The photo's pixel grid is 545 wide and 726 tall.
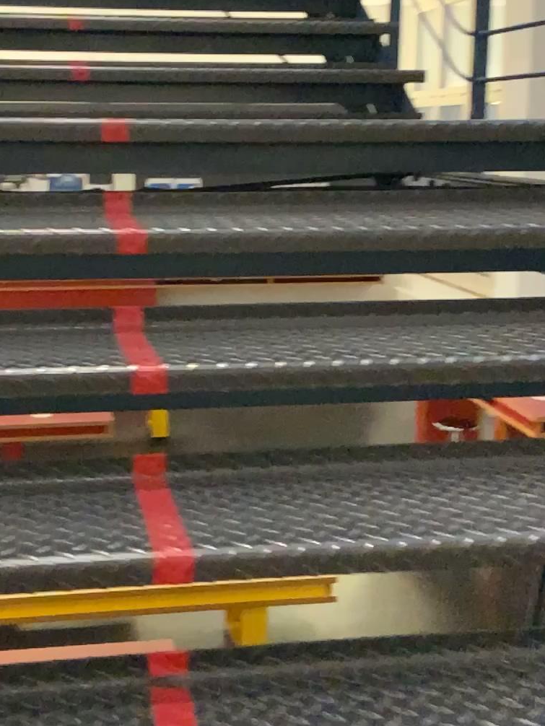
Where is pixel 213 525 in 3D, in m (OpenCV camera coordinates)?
(-0.08, 0.21, 1.50)

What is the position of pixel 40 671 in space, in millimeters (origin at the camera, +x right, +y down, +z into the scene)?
(-288, 381, 1414)

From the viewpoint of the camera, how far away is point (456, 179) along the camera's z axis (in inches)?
92.6

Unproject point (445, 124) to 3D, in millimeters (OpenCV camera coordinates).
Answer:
(372, -512, 2485)

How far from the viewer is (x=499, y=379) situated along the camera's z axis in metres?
1.89

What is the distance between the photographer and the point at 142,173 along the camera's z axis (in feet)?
7.36

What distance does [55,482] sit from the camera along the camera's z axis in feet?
5.29

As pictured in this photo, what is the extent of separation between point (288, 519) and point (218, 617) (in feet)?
0.51

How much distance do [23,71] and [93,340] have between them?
2.15 meters

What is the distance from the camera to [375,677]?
1447mm

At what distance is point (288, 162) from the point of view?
7.64 feet

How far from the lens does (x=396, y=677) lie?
145 centimetres

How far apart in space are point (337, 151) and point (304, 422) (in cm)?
77

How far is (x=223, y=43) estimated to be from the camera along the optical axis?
4.01 meters

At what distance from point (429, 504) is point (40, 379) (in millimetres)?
577

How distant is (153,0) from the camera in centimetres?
422
